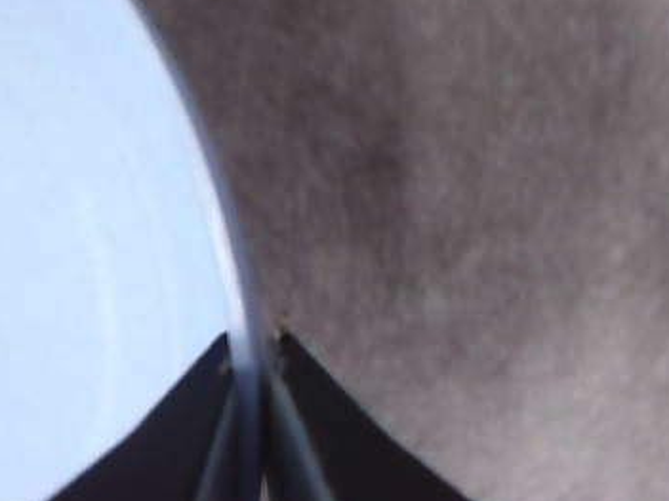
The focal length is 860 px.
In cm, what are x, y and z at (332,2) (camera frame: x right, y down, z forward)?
(0.0, -6.5, 22.4)

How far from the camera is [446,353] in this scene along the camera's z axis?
20.9 cm

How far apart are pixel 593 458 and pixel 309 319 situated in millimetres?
74

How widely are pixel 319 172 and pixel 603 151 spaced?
70mm

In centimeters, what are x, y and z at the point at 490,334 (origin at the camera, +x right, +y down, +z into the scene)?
(3.6, 1.9, 20.4)

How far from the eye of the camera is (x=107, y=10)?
0.14m

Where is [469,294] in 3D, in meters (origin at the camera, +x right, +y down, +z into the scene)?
(0.031, 0.010, 0.206)

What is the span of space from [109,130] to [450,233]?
9.4 cm

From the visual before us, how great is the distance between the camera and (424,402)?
212 millimetres

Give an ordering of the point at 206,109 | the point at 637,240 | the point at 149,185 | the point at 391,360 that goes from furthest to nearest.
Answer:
the point at 206,109
the point at 391,360
the point at 637,240
the point at 149,185

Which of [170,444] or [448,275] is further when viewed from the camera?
[448,275]

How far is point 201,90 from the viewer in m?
0.24

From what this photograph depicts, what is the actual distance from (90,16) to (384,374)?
0.12 m

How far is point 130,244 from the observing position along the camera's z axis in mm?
148

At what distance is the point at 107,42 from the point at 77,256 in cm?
4.0

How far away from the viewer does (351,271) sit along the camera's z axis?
8.69 inches

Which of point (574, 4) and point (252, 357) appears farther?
point (574, 4)

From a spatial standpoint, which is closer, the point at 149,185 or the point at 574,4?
the point at 149,185

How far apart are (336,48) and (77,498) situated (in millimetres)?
162

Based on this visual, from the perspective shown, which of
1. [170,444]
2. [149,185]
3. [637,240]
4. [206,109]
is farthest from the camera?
[206,109]

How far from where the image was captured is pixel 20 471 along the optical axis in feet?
0.55

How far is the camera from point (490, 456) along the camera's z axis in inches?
8.05

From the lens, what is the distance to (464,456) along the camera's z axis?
0.21 m
